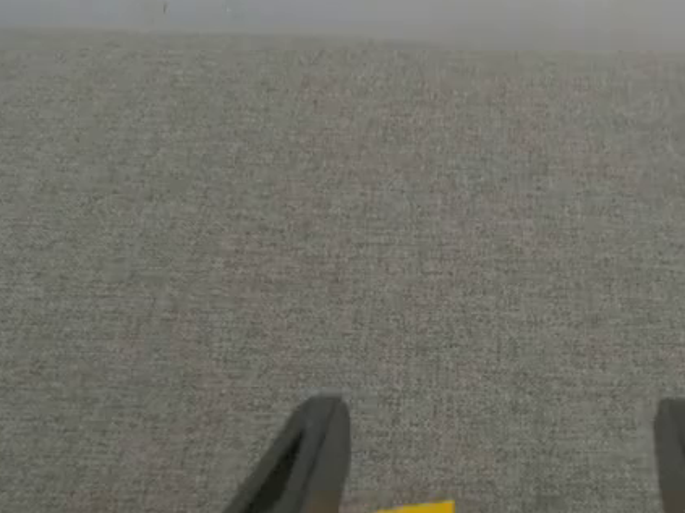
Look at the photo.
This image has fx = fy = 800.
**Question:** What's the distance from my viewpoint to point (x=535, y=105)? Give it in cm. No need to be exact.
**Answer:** About 25 centimetres.

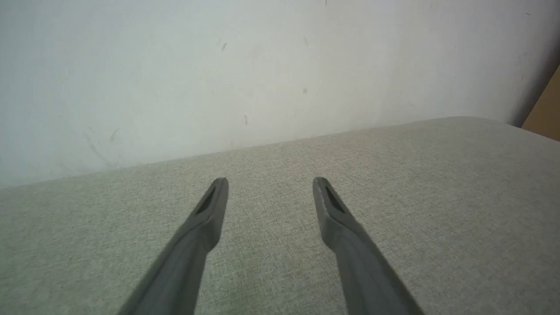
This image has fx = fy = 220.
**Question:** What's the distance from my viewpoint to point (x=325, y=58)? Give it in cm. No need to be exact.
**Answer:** About 44 centimetres.

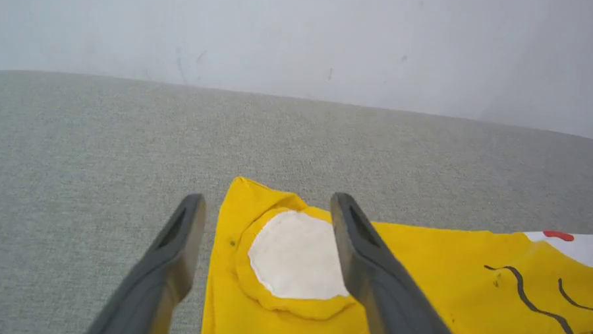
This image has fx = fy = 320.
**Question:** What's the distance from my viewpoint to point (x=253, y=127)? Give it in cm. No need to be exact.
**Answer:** About 35 centimetres.

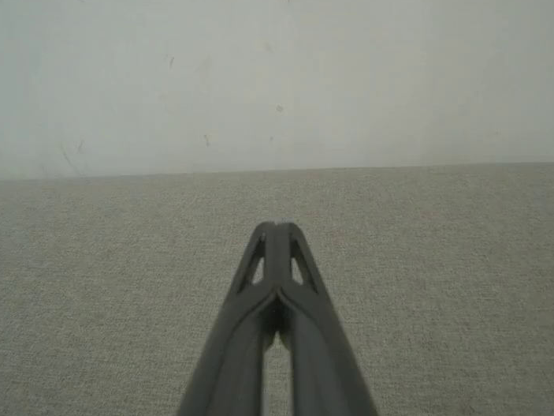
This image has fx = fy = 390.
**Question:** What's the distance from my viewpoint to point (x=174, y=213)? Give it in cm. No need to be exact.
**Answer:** About 39 centimetres.

